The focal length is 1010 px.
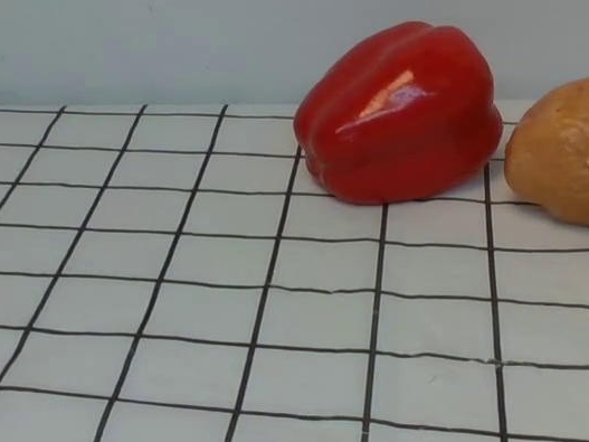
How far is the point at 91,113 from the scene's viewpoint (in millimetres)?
607

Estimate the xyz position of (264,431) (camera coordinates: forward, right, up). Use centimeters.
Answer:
(36.4, -1.1, -7.7)

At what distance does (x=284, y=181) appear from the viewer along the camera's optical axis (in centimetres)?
52.8

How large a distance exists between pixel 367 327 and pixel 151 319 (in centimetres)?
9.1

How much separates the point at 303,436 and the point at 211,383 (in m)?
0.05

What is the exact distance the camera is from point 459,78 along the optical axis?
480 millimetres

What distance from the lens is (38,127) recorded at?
59.3 cm

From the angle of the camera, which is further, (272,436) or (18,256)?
(18,256)

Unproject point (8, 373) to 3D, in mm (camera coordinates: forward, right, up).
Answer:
(396, -115, -61)

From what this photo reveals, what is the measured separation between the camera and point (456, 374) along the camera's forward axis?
1.281ft

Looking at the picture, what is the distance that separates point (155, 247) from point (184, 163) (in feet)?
0.28

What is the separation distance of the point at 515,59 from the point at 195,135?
0.19m

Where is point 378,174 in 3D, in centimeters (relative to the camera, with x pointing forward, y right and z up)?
(49.0, 4.0, 2.2)

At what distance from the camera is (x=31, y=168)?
55.0 cm

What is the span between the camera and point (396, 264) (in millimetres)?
457

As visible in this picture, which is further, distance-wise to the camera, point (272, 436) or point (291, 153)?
point (291, 153)

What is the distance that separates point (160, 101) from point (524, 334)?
0.978 ft

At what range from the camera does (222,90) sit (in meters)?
0.61

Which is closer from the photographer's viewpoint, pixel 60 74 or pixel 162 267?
pixel 162 267

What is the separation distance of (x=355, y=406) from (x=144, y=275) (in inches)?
5.11

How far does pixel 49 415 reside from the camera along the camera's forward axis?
37.3 centimetres
